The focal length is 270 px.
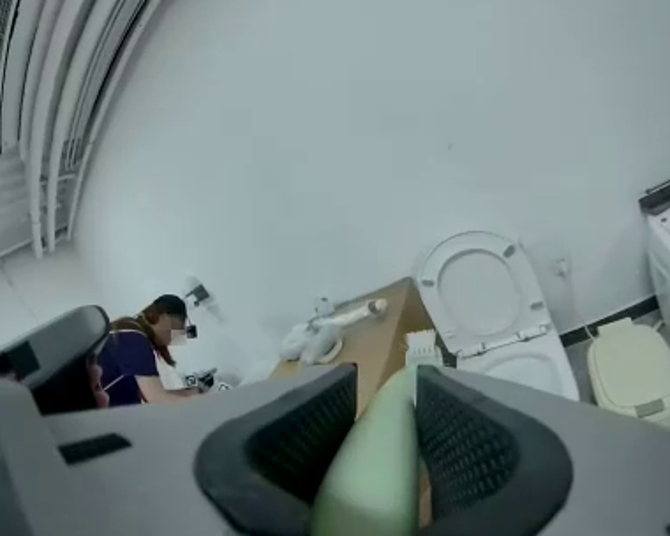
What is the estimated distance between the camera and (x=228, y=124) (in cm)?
112.7

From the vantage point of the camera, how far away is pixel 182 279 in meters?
1.780

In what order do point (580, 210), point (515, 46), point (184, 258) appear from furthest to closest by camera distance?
point (184, 258)
point (580, 210)
point (515, 46)

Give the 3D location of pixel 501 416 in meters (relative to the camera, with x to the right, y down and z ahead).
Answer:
(0.045, 0.044, 0.061)

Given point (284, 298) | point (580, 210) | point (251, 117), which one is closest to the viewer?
point (580, 210)

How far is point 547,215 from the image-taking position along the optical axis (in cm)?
73.6

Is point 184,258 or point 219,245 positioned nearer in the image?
point 219,245

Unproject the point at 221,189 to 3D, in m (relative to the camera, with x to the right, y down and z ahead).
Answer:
(-0.584, -0.383, 1.305)

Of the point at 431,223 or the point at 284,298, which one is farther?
the point at 284,298

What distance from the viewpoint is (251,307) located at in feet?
5.189

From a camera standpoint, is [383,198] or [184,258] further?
[184,258]

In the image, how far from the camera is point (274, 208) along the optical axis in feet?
3.979

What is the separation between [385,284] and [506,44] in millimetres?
1015

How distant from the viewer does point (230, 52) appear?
3.170 feet

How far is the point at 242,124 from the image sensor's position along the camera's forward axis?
1095 millimetres

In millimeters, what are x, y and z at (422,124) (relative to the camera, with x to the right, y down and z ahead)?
(285, -492, 796)

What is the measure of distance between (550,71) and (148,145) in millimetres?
2035

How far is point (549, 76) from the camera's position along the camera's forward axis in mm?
541

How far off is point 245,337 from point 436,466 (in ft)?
5.898

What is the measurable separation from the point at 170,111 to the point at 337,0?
105.8 centimetres

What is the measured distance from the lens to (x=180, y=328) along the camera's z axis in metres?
1.317

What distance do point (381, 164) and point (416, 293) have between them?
53.5 centimetres

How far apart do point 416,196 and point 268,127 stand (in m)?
0.686
